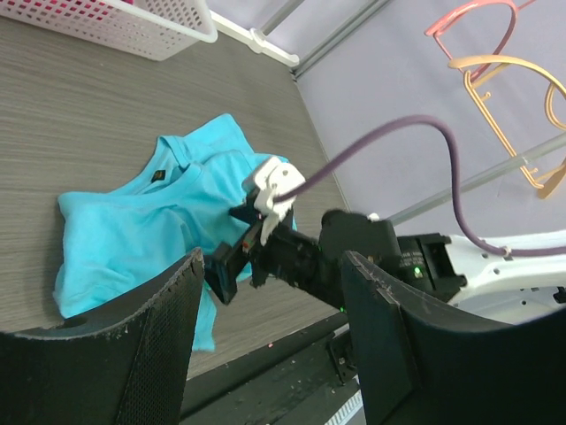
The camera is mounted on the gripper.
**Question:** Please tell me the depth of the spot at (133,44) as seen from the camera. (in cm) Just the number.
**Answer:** 50.8

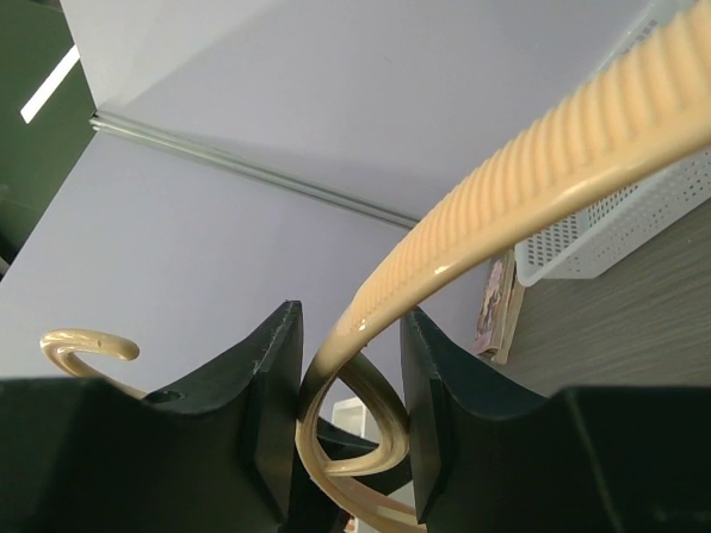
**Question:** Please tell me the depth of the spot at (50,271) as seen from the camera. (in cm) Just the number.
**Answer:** 87.1

